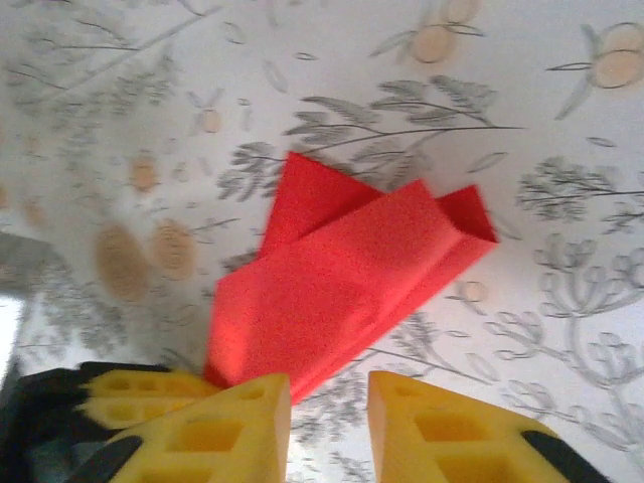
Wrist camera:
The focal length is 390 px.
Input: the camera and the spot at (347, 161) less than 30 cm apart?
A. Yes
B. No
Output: A
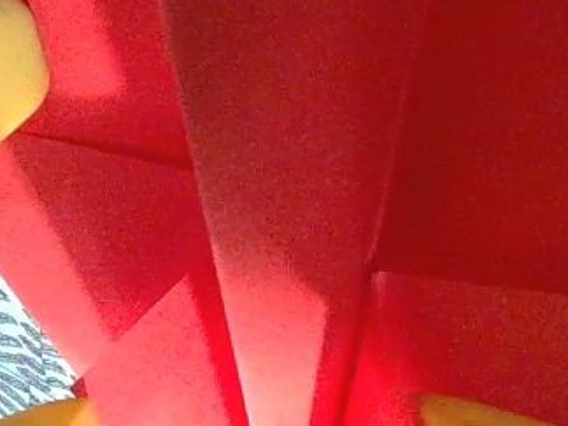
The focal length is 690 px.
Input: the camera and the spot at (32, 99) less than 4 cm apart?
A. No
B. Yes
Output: A
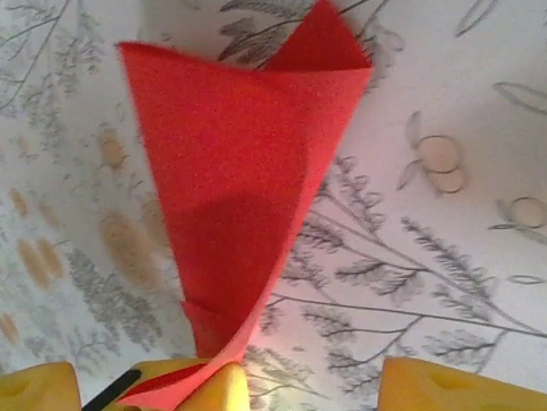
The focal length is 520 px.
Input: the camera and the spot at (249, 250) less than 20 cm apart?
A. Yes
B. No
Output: A
